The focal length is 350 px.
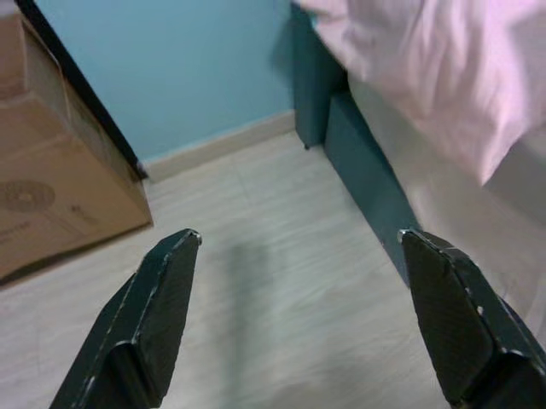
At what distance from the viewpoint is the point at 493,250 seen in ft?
1.46

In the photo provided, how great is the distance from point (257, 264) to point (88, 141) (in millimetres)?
413

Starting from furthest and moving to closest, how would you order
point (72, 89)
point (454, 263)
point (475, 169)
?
point (72, 89) → point (475, 169) → point (454, 263)

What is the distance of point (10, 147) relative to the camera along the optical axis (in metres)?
0.51

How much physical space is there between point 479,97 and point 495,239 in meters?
0.20

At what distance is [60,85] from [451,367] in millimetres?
682

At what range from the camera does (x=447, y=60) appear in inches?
13.94

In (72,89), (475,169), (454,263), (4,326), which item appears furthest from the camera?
(4,326)

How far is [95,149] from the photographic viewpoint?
0.60 meters

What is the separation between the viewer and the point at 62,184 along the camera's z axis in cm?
60.1

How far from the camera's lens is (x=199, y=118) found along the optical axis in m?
0.80

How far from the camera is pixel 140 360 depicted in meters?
0.07

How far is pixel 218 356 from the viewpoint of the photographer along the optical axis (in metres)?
0.69

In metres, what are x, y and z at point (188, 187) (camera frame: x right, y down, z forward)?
(-0.227, -0.040, 0.877)

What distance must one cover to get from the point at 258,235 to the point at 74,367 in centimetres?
74.4

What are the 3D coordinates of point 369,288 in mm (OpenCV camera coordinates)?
(193, 180, 729)

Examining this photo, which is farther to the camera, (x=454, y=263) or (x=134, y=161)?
(x=134, y=161)

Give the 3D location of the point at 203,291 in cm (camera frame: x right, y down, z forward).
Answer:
(-16.2, 19.4, 75.3)

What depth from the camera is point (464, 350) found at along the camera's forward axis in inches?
2.89

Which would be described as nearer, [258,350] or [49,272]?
[258,350]

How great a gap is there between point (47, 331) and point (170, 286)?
844 mm

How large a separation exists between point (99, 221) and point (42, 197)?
0.14m

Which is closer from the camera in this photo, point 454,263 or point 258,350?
point 454,263
